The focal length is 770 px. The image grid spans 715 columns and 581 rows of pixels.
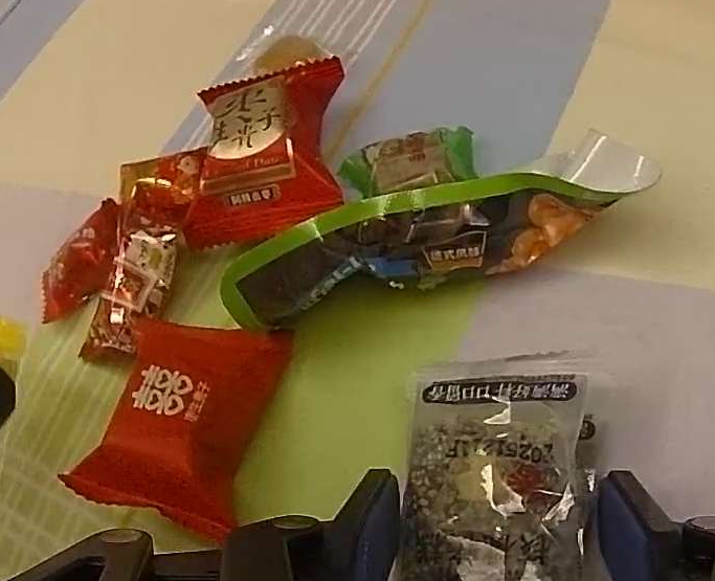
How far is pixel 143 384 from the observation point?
0.648 ft

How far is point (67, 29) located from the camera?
396 millimetres

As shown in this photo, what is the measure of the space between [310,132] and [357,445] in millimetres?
103

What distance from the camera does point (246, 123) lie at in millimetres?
237

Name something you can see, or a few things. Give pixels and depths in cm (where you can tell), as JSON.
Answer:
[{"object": "flat red packet", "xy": [182, 426], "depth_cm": 19.0}, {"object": "small green candy", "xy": [412, 162], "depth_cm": 22.4}, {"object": "clear speckled packet", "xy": [494, 519]}, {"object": "long green-edged foil bag", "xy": [418, 236], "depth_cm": 19.4}]

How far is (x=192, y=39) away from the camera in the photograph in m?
0.337

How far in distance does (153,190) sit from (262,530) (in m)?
0.181

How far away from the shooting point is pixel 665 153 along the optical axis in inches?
8.36

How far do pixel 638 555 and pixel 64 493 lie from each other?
18.1 cm

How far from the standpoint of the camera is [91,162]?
0.311 metres

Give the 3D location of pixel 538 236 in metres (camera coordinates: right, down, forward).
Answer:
(0.045, -0.014, 0.194)

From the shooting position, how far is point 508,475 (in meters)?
0.138

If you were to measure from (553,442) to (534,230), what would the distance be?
70 millimetres

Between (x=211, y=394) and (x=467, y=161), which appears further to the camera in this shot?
(x=467, y=161)

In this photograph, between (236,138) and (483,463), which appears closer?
(483,463)

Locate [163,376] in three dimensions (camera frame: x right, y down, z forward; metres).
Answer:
(-0.050, 0.022, 0.198)

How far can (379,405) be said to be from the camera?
0.201 metres
